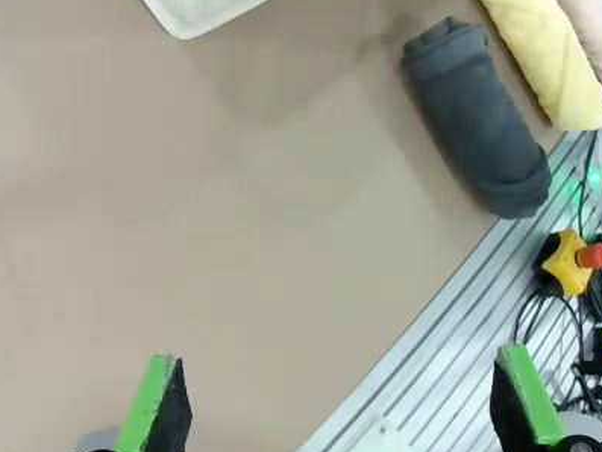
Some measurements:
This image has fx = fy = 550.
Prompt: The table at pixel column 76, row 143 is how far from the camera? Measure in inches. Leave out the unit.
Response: 14.4

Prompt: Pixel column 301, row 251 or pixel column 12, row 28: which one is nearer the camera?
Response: pixel column 12, row 28

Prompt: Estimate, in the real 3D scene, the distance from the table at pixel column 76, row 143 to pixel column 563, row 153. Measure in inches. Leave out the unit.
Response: 31.3

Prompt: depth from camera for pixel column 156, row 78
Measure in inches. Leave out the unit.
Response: 15.8

